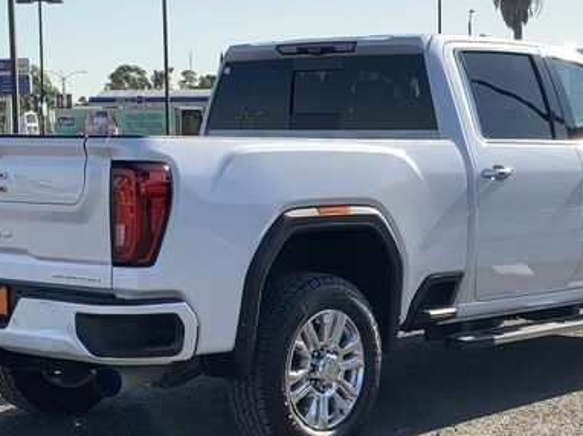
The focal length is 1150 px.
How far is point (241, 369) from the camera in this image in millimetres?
4947

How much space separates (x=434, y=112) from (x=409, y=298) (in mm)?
1082

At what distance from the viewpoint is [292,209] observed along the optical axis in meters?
5.08

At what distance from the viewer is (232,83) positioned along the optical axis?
23.6 ft

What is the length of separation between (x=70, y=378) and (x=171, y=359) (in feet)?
5.07

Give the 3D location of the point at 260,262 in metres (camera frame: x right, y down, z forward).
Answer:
(-0.13, 0.19, 4.94)

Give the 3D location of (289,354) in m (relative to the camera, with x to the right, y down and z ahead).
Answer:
(-0.01, 0.61, 5.09)

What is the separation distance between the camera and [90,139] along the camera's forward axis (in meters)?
4.64

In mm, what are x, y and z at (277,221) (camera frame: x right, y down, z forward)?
(-63, 17, 5015)

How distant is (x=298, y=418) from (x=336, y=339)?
1.42ft

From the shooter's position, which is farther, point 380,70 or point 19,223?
point 380,70

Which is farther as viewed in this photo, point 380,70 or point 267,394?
point 380,70

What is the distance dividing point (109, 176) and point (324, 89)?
7.91ft

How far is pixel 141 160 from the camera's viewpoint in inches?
180

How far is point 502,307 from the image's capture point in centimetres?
628

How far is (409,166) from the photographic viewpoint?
18.4 feet

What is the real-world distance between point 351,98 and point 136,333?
2.50 metres

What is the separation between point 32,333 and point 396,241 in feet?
5.88

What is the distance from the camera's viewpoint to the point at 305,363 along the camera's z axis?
528 centimetres

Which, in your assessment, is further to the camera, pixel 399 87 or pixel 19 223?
pixel 399 87

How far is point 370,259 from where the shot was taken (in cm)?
572
